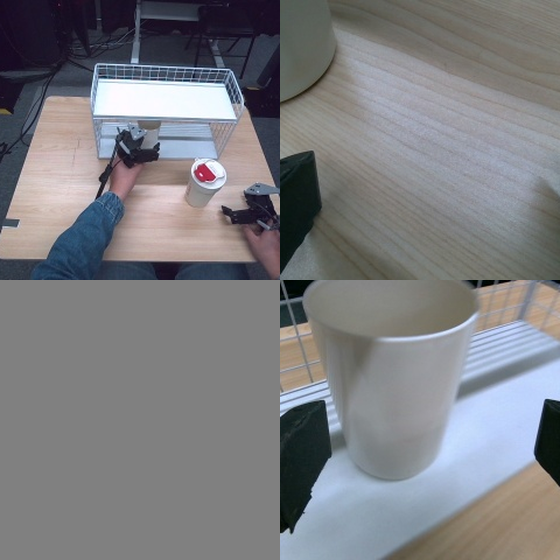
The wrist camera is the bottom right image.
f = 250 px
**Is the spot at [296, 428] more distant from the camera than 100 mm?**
No.

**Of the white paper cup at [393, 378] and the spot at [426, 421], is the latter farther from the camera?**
Yes.

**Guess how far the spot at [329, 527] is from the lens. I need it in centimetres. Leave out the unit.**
14.3

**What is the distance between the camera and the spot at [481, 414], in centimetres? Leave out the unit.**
21.1

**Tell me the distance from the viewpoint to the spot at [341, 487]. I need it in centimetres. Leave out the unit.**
15.9

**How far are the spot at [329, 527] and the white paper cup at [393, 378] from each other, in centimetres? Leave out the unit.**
9.9

